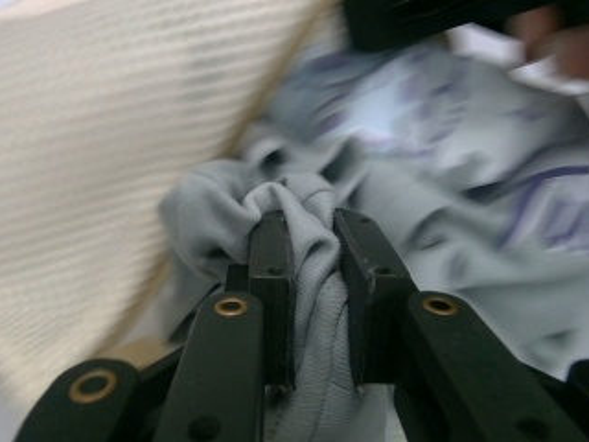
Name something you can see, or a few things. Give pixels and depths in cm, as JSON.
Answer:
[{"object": "grey garment", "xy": [311, 277], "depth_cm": 8.7}]

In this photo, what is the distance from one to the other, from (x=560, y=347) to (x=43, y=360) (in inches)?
7.77

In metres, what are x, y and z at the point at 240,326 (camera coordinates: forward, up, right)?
(0.064, -0.017, -0.009)

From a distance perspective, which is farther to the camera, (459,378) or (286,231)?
(286,231)

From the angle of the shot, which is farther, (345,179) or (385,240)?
(345,179)

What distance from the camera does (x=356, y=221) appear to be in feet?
0.325

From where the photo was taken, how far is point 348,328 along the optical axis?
8.4cm

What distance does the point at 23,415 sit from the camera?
0.453ft

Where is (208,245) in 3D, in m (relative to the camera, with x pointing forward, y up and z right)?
(0.099, -0.006, -0.022)

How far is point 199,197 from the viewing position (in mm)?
98

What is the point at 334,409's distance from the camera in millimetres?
82

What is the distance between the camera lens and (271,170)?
130 mm

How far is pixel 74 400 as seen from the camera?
0.170 ft

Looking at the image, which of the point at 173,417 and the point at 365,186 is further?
the point at 365,186

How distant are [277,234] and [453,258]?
3.27 inches

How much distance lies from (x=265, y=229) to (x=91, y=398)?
0.051m

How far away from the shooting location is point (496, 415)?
50 millimetres

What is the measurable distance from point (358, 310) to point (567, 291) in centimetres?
13.7
